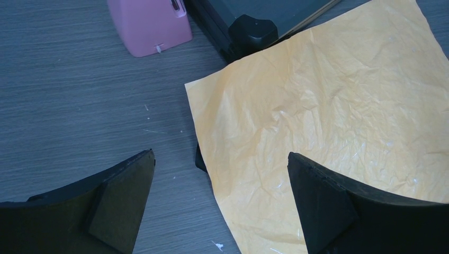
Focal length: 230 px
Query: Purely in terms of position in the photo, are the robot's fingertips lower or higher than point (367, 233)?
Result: Higher.
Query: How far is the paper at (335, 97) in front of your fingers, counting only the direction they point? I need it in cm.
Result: Approx. 21.4 cm.
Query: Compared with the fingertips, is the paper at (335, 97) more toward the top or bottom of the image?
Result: Top.
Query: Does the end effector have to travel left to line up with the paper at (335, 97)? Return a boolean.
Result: False
